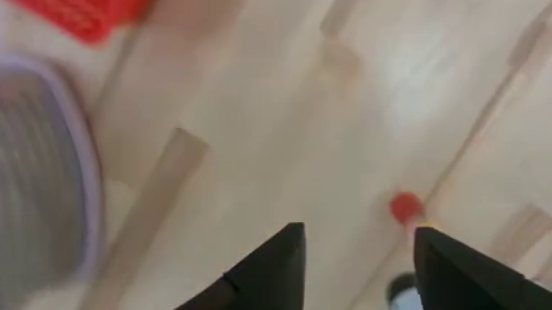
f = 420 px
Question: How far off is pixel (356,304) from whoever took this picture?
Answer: ~11.3 inches

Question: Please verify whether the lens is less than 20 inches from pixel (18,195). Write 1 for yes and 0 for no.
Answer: 1

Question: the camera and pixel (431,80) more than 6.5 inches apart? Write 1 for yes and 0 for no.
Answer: 1

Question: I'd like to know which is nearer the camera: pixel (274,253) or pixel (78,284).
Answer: pixel (274,253)

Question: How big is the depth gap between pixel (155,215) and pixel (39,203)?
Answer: ~1.8 inches

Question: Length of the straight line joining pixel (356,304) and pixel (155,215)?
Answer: ~5.9 inches

